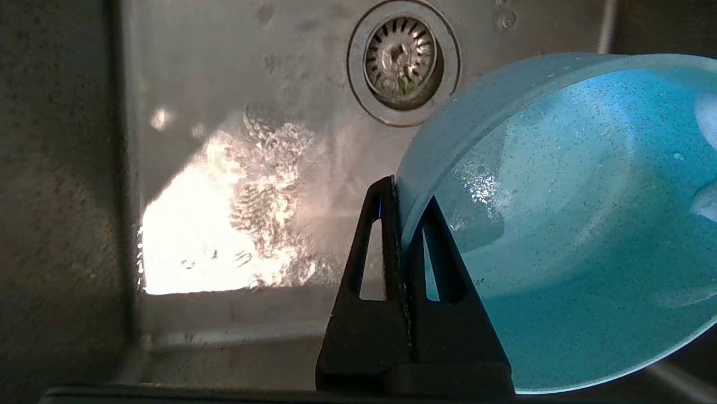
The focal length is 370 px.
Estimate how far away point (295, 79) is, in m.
0.31
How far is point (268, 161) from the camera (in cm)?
31.7
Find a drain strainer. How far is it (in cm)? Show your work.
Position in the image: (404, 62)
Endpoints: (358, 99), (444, 22)
Apparent size = √((444 - 358)² + (99 - 22)²) = 115 px
Actual size ≈ 10.9 cm
Depth = focal length · actual size / apparent size = 370 · 10.9 / 115 = 35.1 cm
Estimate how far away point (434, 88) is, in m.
0.35
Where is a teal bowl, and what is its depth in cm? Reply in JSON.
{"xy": [561, 157], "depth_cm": 14.8}
